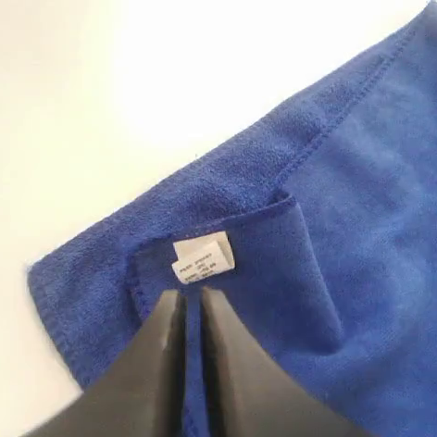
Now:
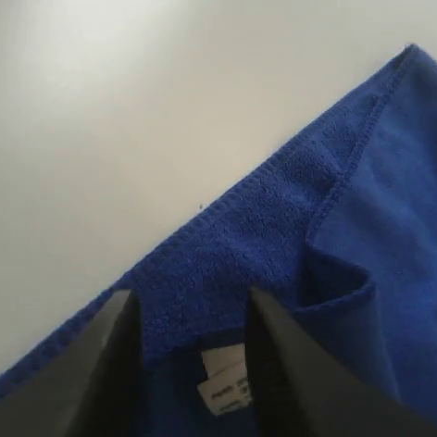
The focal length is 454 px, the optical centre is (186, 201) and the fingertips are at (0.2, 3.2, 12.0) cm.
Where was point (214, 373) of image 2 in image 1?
[181, 256]
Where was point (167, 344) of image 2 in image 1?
[150, 236]
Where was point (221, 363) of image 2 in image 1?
[186, 251]
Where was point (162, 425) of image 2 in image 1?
[148, 285]
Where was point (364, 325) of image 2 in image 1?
[285, 227]
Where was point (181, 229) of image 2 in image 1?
[179, 170]
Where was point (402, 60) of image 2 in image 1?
[420, 17]
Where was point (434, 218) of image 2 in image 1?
[425, 161]
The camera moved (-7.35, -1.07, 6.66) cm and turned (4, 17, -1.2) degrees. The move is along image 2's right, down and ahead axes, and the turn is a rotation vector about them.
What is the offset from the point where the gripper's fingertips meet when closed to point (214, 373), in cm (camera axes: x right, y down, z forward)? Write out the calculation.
Match in image 1: (181, 256)
Lens distortion: small
Without the rotation = (181, 256) rotated by (-4, -17, 1.2) degrees = (39, 291)
Disparity in x = 39 - 214 = -175 px
Pixels from centre = 39 - 186 = -147 px
Depth = (focal length * move right - pixels from centre * move ahead) / disparity = (454 * (-7.35) - (-147) * 6.66) / (-175) = (-3336.9 - (-979.02)) / (-175) = -2357.88 / (-175) = 13.5 cm
Right of the camera = (x - centre x) * depth / focal length = (214 - 186) * 13.5 / 454 = 0.8 cm
Down from the camera = (y - centre y) * depth / focal length = (373 - 201) * 13.5 / 454 = 5.1 cm
From the fingertips = (right, down, depth) - fingertips = (0.8, 5.1, 13.5) - (0.2, 3.2, 12.0) = (0.6, 1.9, 1.5) cm
Between the fingers? no
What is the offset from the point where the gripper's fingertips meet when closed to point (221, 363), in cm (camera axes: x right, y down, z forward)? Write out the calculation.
Match in image 1: (186, 251)
Lens distortion: small
Without the rotation = (186, 251) rotated by (-4, -17, 1.2) degrees = (45, 285)
Disparity in x = 45 - 221 = -176 px
Pixels from centre = 45 - 186 = -141 px
Depth = (focal length * move right - pixels from centre * move ahead) / disparity = (454 * (-7.35) - (-141) * 6.66) / (-176) = (-3336.9 - (-939.06)) / (-176) = -2397.84 / (-176) = 13.6 cm
Right of the camera = (x - centre x) * depth / focal length = (221 - 186) * 13.6 / 454 = 1.0 cm
Down from the camera = (y - centre y) * depth / focal length = (363 - 201) * 13.6 / 454 = 4.9 cm
From the fingertips = (right, down, depth) - fingertips = (1.0, 4.9, 13.6) - (0.2, 3.2, 12.0) = (0.8, 1.7, 1.6) cm
Between the fingers? no
